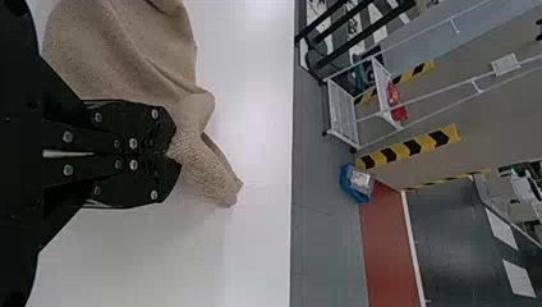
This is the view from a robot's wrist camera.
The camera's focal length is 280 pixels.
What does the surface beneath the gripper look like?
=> It is a plain, smooth white surface, like a tabletop.
Which one is less deep in the scene, pixel <433, 117> or pixel <61, 247>? Reply in plain English.
=> Looking at pixel <433, 117> and pixel <61, 247>, the camera sits closer to pixel <61, 247>.
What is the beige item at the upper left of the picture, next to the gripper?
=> It is a piece of cloth that looks like a towel.
Could you estimate how far the towel at pixel <122, 58> is from the camera? Reply in plain English.
=> The towel at pixel <122, 58> lies at roughly 0.36 m from the camera.
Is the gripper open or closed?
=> Closed, or nearly so
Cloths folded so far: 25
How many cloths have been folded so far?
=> 25 cloths
